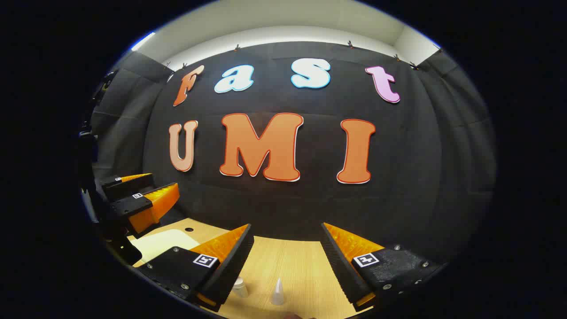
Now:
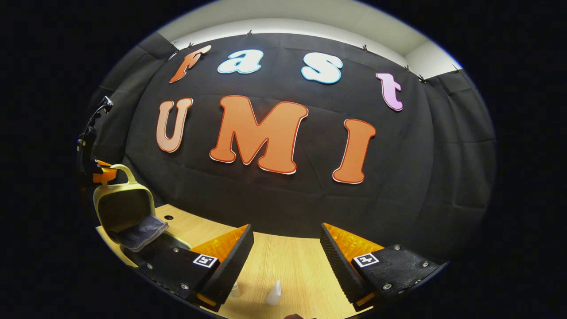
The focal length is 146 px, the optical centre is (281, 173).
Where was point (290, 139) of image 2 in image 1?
[290, 148]
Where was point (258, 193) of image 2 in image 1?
[268, 202]
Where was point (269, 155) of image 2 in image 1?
[273, 165]
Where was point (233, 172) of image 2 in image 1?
[242, 184]
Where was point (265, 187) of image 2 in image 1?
[274, 195]
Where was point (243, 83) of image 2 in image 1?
[240, 100]
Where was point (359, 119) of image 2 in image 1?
[356, 119]
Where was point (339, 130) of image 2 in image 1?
[337, 132]
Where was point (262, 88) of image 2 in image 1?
[257, 103]
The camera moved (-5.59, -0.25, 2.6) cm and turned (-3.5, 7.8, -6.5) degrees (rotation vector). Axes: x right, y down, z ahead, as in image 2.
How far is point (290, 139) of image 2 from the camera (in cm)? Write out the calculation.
Match in image 1: (290, 148)
Lens distortion: too large to triangulate
Depth ≈ 50.3 cm
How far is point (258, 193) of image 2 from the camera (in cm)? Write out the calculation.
Match in image 1: (268, 202)
Lens distortion: small
Corrected for the turn = (268, 202) rotated by (3.5, -7.8, 6.5) degrees = (245, 191)
Shift in x = 245 − 258 = -13 px
Pixels from centre = 245 − 281 = -36 px
Depth = (focal length × move right − pixels from centre × move ahead) ÷ shift = (146 × (-5.59) − (-36) × 2.6) ÷ (-13) = (-816.14 − (-93.6)) ÷ (-13) = -722.54 ÷ (-13) = 55.6 cm
